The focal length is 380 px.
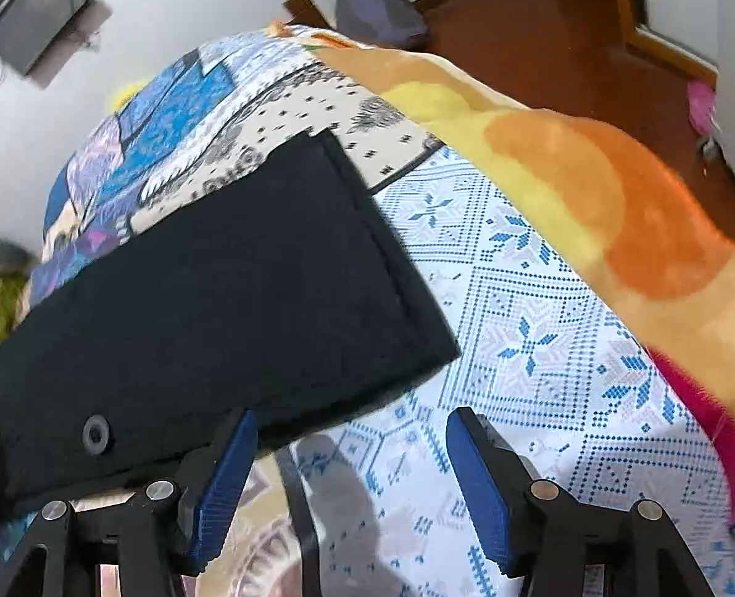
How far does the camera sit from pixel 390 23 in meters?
1.116

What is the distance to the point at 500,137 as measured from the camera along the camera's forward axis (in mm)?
170

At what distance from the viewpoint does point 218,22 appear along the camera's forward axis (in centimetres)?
112.3

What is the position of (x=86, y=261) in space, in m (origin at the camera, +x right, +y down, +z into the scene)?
(-0.278, -0.042, 0.303)

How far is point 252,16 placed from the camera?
1165 millimetres

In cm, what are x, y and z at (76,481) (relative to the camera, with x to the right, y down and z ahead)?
(-13.5, 8.3, 12.3)

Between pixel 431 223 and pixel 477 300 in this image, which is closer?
pixel 477 300

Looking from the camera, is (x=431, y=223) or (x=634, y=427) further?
(x=431, y=223)

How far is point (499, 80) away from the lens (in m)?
0.975

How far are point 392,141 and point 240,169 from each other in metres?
0.119

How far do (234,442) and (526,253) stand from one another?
4.55 inches

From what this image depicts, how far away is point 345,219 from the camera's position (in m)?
0.169

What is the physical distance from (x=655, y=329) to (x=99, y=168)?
2.705ft

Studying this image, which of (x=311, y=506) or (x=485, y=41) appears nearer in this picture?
(x=311, y=506)

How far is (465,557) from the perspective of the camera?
0.284ft

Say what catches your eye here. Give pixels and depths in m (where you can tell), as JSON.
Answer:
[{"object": "pants", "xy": [212, 309]}, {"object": "blanket", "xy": [669, 259], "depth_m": 0.117}, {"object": "bed", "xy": [533, 333], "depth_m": 0.117}]

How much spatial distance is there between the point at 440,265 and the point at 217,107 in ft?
1.139

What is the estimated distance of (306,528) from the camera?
0.367 feet
